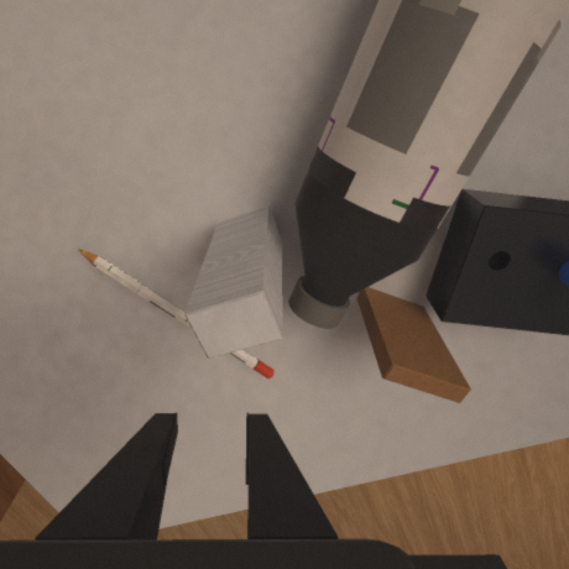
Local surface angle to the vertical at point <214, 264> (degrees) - 0 degrees
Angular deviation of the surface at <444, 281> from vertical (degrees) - 0 degrees
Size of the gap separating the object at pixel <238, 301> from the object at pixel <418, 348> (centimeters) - 5.8 centimeters
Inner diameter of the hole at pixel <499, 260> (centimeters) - 1.1 centimeters
